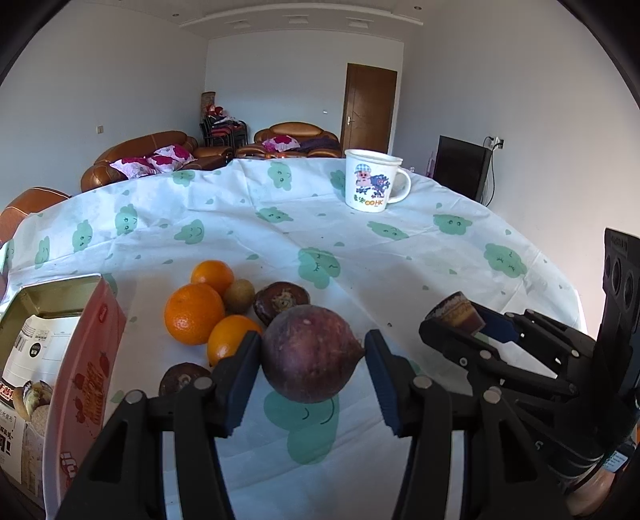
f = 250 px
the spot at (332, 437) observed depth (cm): 11.9
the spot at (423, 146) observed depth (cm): 262.2
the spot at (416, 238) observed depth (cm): 33.6
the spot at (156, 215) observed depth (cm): 32.9
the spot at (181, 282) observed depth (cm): 21.9
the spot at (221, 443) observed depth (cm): 10.8
